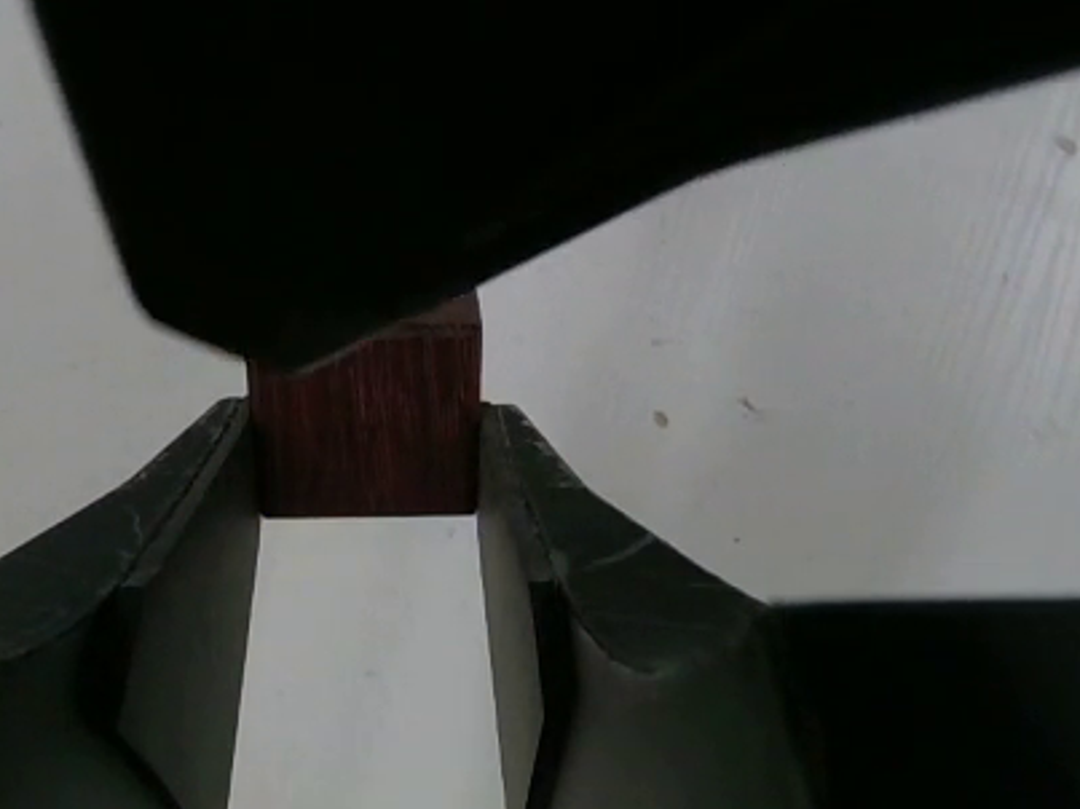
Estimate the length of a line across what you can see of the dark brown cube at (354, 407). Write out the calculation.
True span ≈ 3.0 cm
Opposite edges: (250, 410), (481, 405)
Apparent span = √((481 - 250)² + (410 - 405)²) = 231 px
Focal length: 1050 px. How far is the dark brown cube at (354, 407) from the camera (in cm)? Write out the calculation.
Distance from the camera = focal length × true span / apparent span = 1050 × 3.0 / 231 = 13.6 cm
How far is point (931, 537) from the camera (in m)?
0.320
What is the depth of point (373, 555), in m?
0.355
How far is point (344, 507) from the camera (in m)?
0.143
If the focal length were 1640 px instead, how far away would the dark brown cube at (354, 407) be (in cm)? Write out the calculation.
Distance from the camera = focal length × true span / apparent span = 1640 × 3.0 / 231 = 21.3 cm
